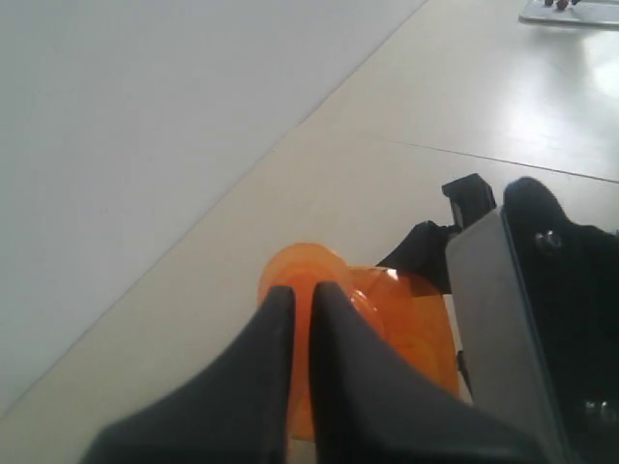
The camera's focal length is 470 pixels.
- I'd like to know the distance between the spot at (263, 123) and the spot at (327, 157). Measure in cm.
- roughly 9.8 cm
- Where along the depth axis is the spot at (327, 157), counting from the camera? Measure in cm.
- roughly 64.9 cm
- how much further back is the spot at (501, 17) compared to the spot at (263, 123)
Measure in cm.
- roughly 32.3 cm
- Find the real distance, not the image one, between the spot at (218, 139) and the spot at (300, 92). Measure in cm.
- roughly 19.2 cm
